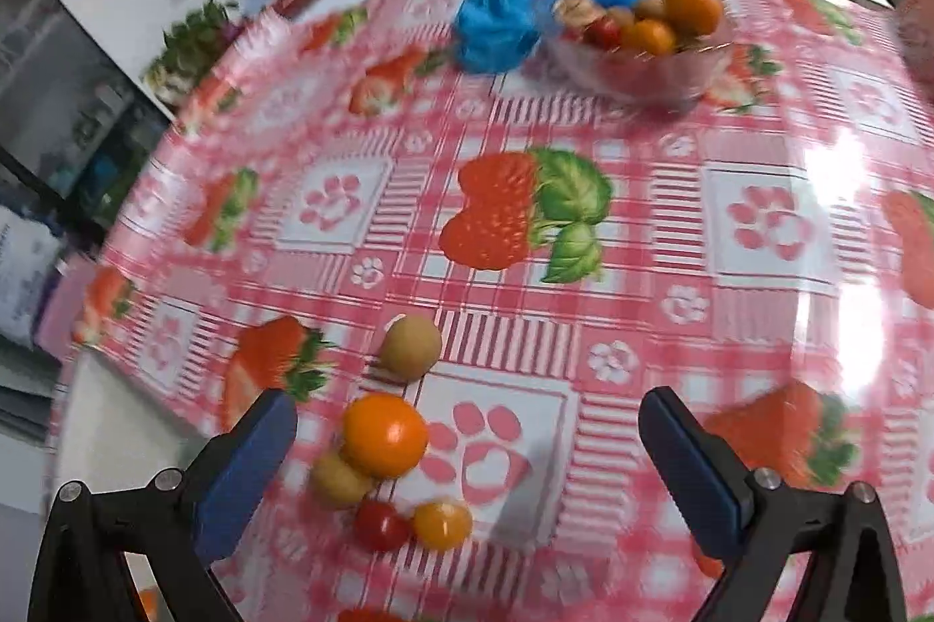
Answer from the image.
<question>Is the tan round fruit at pixel (411, 347) thinner than 7 cm across? Reply YES or NO.</question>
<answer>YES.</answer>
<question>For reaching the tan round fruit at pixel (411, 347), does the red tomato at pixel (382, 531) go up or down in the picture?</question>
<answer>Up.</answer>
